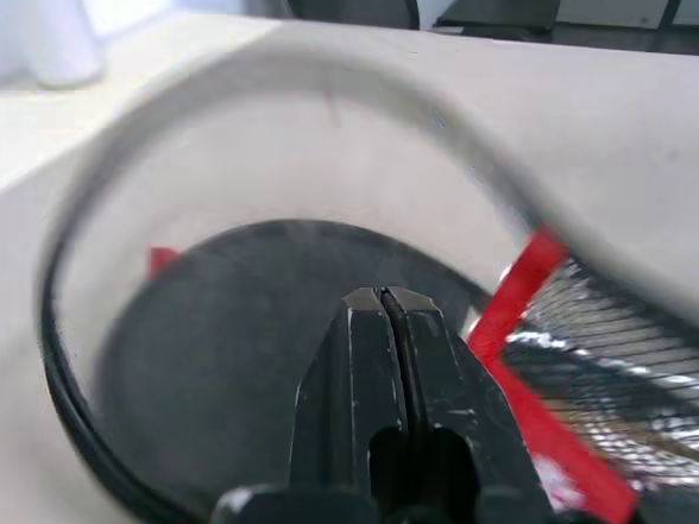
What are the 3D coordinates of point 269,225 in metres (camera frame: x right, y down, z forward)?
(-0.045, -0.020, 0.259)

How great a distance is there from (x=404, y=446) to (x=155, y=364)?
6.40 inches

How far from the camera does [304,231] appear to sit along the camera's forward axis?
0.259 meters

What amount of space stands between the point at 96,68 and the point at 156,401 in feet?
1.664

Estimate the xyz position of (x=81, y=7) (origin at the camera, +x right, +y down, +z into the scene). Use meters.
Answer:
(-0.298, -0.284, 0.507)

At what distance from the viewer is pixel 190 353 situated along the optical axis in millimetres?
199

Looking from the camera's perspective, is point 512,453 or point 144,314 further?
point 144,314

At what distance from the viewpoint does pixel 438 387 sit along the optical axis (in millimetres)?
65

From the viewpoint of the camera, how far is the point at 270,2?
94.8cm

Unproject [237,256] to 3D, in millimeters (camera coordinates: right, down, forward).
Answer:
(-58, -3, 241)

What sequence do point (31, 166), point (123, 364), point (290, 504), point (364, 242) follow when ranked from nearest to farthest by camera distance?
1. point (290, 504)
2. point (123, 364)
3. point (364, 242)
4. point (31, 166)

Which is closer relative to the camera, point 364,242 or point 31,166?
point 364,242

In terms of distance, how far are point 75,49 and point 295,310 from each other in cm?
49.4

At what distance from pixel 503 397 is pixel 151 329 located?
0.591 ft

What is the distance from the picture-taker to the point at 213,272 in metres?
0.232

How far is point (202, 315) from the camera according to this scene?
0.214 m

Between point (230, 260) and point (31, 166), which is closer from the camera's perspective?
point (230, 260)

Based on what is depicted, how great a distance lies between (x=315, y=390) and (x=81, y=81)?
1.924 ft

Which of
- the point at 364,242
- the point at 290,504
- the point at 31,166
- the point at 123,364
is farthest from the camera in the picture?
the point at 31,166

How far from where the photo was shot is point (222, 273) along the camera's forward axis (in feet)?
0.760

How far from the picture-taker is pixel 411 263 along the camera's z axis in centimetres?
23.8

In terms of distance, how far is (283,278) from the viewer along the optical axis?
0.231 m
